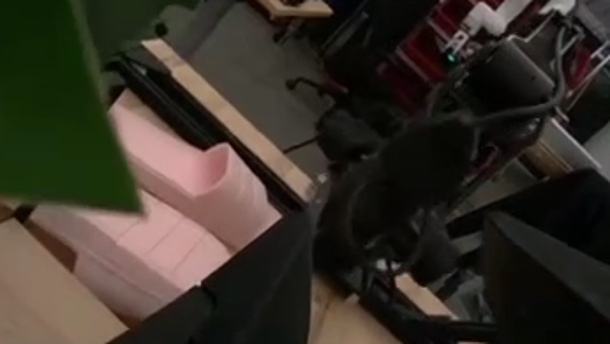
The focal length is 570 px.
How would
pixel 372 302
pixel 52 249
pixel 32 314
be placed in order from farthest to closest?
1. pixel 372 302
2. pixel 52 249
3. pixel 32 314

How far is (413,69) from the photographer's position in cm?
396.4

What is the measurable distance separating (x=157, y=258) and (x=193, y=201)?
17.3 centimetres

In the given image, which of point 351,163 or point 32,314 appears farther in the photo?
point 351,163

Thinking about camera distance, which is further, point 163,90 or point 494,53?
point 163,90

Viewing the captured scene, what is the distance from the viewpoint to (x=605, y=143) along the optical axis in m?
4.642

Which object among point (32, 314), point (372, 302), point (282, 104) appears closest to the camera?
point (32, 314)

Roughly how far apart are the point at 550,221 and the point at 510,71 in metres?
1.805

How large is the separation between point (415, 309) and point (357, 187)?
270 millimetres

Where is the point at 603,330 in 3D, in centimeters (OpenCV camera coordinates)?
(3.4, 1.8, 6.3)

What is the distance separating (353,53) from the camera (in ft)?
13.790

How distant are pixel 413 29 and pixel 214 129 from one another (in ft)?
12.087

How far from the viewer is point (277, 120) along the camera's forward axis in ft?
10.846

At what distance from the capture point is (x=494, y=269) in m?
0.097

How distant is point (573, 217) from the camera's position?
2.077 metres

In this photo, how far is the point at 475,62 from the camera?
0.487 metres

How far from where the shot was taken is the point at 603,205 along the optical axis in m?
2.065

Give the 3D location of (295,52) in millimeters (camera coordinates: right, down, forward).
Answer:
(-71, -965, 4567)

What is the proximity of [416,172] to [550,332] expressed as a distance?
0.416 m

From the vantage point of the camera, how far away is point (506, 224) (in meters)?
0.093

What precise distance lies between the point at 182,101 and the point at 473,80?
1.376 feet

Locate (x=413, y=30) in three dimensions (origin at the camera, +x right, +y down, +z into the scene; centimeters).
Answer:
(80.2, -104.0, 411.5)

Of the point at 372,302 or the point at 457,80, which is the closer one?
the point at 457,80
